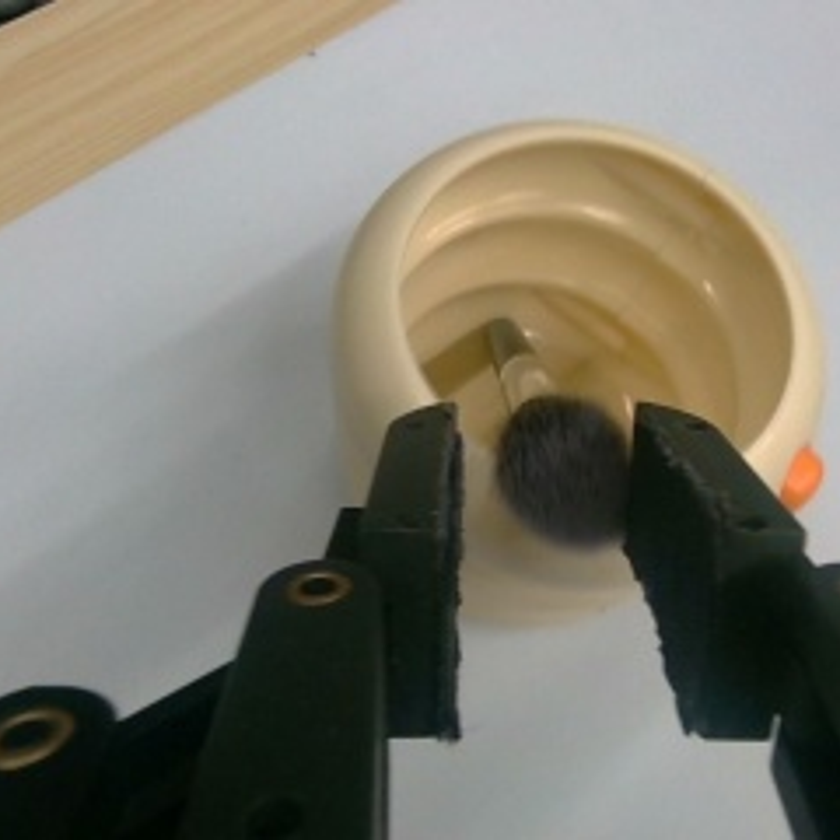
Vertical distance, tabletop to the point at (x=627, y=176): 90 mm
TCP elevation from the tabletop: 115 mm
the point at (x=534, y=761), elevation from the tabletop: 0 mm
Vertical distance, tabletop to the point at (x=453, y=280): 56 mm
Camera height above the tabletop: 222 mm
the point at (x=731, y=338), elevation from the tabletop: 80 mm
